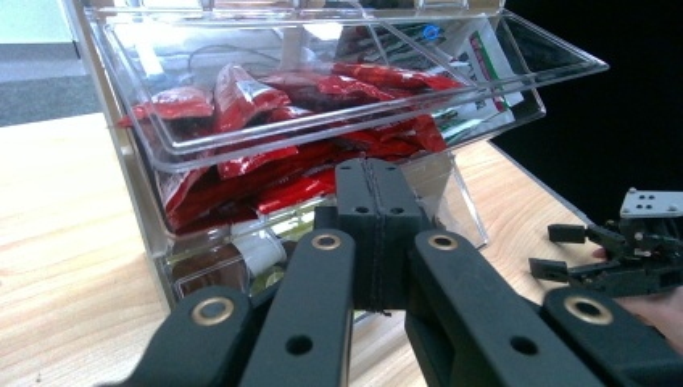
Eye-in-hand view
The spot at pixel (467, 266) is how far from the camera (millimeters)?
Around 69 millimeters
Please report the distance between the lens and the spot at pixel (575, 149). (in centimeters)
Around 117.5 centimeters
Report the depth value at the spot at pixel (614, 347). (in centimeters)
Around 5.1 centimeters
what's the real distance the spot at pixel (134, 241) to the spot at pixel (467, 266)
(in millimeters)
Around 342 millimeters
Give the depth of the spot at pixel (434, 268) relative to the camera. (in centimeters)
Around 6.9 centimeters
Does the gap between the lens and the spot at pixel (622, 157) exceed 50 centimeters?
Yes
